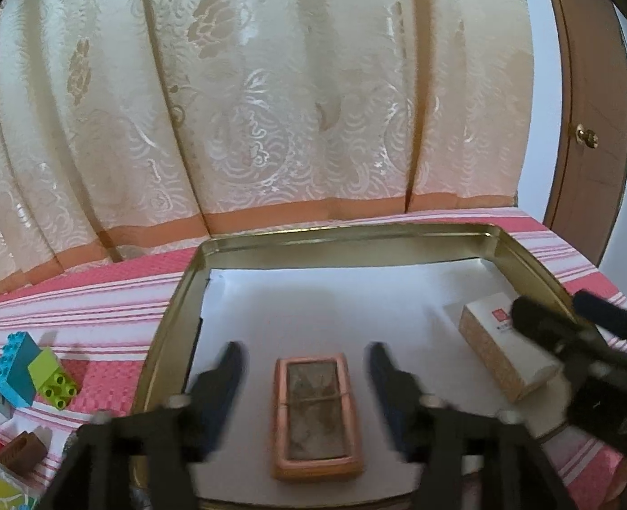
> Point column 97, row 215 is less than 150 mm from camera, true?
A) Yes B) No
B
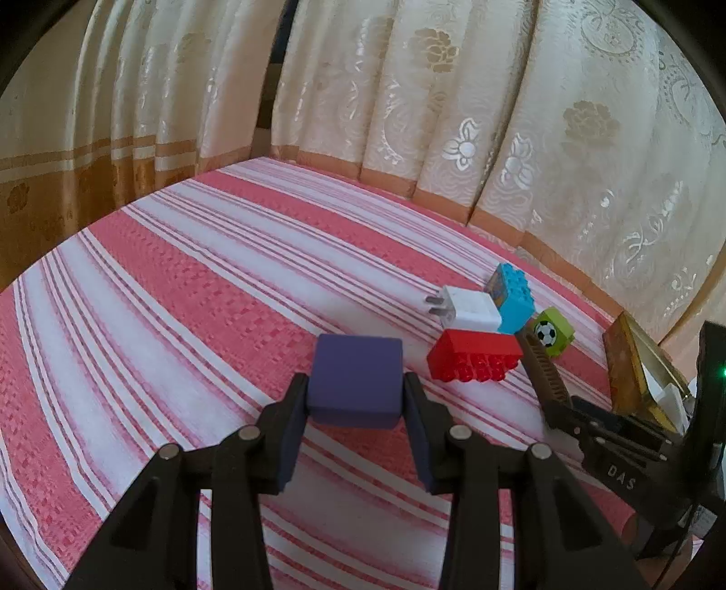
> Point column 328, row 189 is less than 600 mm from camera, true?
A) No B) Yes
B
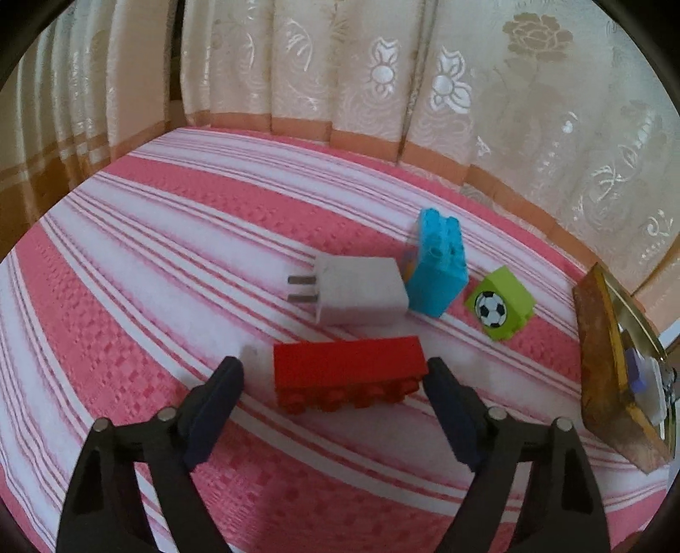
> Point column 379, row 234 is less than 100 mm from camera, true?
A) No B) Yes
A
